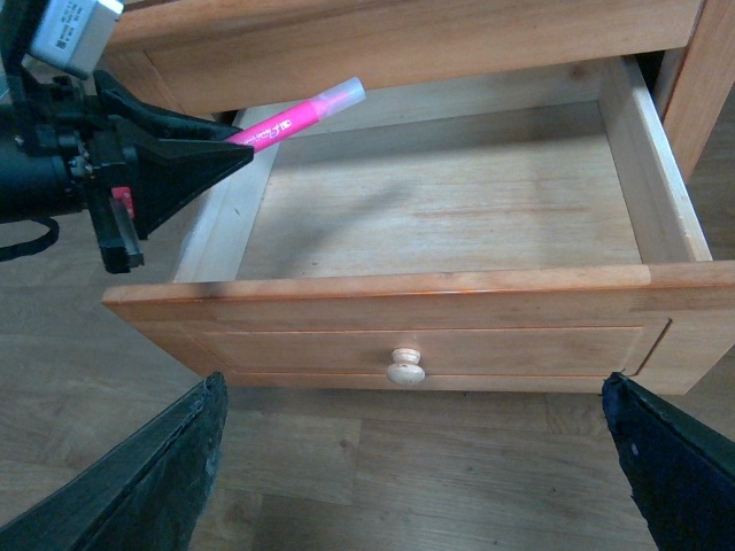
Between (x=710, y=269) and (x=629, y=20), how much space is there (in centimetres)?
17.3

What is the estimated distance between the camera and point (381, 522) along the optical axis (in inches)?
21.85

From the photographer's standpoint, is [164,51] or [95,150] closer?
[95,150]

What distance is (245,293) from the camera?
26.4cm

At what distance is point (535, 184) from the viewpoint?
0.397 meters

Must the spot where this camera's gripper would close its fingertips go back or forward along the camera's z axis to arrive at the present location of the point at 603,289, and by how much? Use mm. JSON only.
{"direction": "forward", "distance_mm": 115}

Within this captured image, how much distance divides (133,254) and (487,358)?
21.2 centimetres

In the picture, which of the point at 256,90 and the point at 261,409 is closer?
the point at 256,90

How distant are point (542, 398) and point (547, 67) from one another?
1.383 ft

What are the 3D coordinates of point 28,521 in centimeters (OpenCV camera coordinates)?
(-4.6, 3.2, 6.1)

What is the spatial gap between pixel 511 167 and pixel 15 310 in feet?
3.359

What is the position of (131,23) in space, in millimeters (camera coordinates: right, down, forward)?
(-164, -178, 313)

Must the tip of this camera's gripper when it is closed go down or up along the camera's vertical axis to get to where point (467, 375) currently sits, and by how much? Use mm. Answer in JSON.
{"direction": "down", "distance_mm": 44}

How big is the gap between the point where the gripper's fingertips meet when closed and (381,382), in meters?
0.255

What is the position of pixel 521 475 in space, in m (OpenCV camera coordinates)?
(0.185, 0.235, 0.548)

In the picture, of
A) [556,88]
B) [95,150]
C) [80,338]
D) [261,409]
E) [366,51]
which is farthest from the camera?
[80,338]

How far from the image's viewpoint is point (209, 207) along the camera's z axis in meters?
0.378

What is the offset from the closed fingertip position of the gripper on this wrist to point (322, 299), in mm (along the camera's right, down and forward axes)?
(-33, -13, 153)

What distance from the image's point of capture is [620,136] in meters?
0.363

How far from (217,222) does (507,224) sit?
0.245 m

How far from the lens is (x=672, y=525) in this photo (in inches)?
3.10

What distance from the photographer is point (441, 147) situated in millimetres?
448

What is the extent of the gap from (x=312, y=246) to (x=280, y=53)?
6.35 inches

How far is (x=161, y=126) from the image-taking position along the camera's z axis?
0.255m

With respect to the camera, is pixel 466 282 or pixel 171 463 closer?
pixel 171 463

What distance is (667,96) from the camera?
322 mm

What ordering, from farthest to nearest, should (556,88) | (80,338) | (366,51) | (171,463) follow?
1. (80,338)
2. (556,88)
3. (366,51)
4. (171,463)
